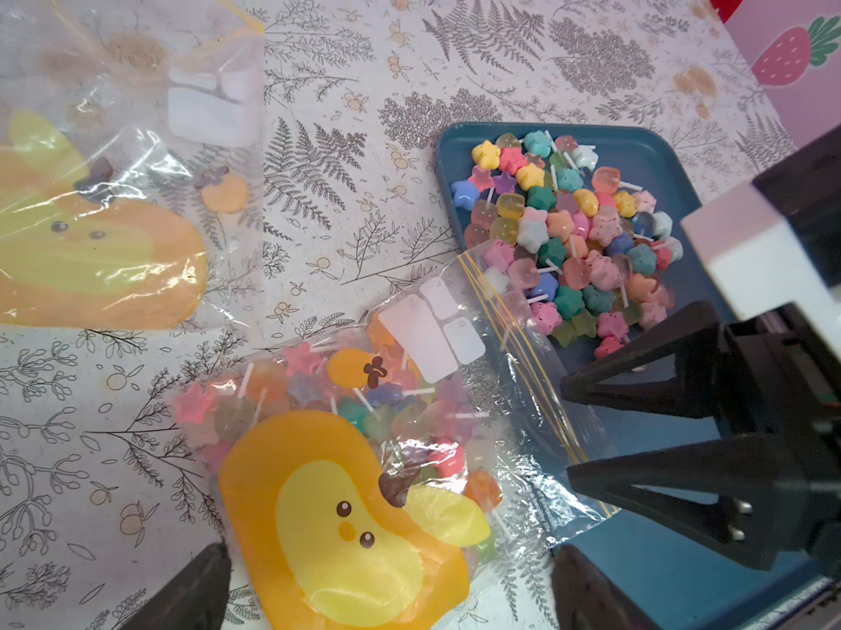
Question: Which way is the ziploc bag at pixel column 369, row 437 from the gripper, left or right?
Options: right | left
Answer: left

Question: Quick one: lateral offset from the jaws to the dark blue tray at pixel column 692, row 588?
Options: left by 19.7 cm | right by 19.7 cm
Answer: right by 19.7 cm

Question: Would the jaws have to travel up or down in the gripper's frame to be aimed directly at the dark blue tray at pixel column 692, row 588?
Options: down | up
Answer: down

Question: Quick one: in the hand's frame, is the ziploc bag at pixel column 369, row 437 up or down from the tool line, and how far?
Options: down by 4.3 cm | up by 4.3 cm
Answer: down by 4.3 cm

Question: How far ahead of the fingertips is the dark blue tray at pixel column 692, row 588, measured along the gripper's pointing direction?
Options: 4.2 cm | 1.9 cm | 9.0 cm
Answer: 9.0 cm

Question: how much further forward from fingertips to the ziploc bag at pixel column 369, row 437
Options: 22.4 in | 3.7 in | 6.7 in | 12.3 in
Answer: 3.7 in

